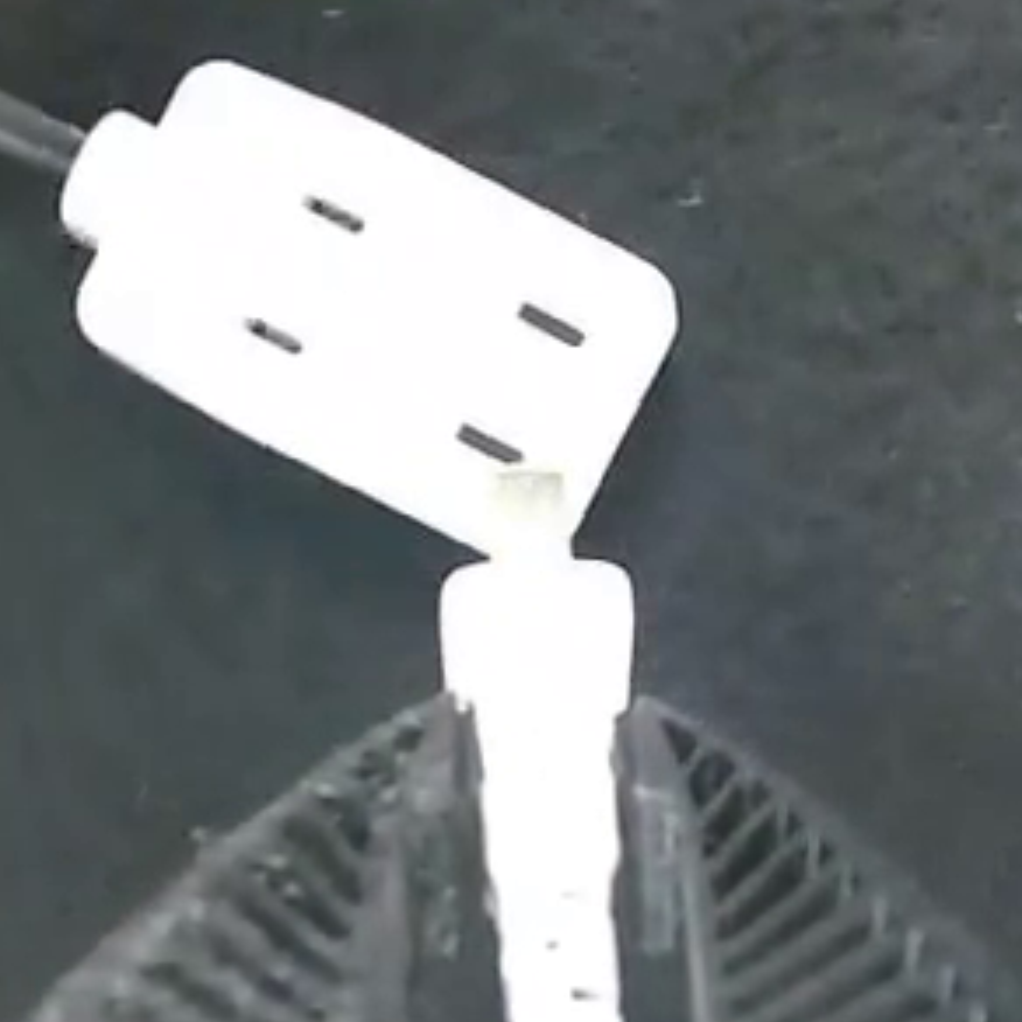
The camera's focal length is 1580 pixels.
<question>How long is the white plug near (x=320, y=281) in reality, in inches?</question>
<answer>2.1in</answer>
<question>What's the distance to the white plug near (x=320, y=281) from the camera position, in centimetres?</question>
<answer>14.4cm</answer>
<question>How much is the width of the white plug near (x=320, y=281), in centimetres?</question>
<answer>3.1cm</answer>
